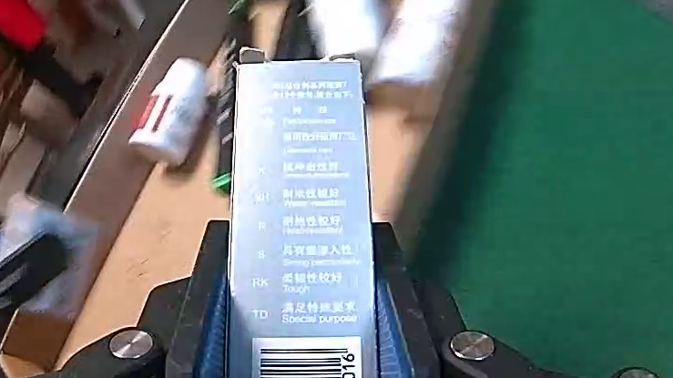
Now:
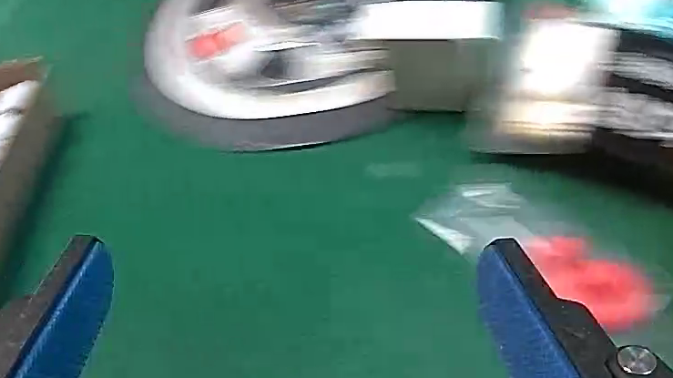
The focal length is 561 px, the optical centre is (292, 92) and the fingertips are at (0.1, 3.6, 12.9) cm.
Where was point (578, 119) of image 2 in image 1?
out of view
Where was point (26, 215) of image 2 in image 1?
[473, 108]
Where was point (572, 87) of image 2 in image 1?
out of view
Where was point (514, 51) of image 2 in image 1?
out of view
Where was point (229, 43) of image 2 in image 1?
out of view
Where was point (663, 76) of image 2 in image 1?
out of view
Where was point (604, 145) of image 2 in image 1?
out of view
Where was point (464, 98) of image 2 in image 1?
out of view
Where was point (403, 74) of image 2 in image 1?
out of view
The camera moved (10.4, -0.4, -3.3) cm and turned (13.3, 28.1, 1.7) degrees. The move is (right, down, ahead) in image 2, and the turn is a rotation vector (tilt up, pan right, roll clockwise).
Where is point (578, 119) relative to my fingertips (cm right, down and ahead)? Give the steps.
Same point in image 1: out of view, so can't triangulate
Estimated depth ≈ 18.9 cm
Right of the camera ≈ 10.6 cm
Down from the camera ≈ 1.0 cm
From the fingertips = (right, down, depth) - fingertips = (10.6, 1.0, 18.9) - (0.1, 3.6, 12.9) = (10.5, -2.6, 6.0) cm
Would the fingertips close on that exact spot? no
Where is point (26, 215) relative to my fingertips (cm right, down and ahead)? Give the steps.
Same point in image 1: (473, 108)
Lens distortion: too large to triangulate
Estimated depth ≈ 27.3 cm
Right of the camera ≈ -14.3 cm
Down from the camera ≈ 6.6 cm
From the fingertips = (right, down, depth) - fingertips = (-14.3, 6.6, 27.3) - (0.1, 3.6, 12.9) = (-14.4, 3.0, 14.4) cm
Would the fingertips close on that exact spot? no
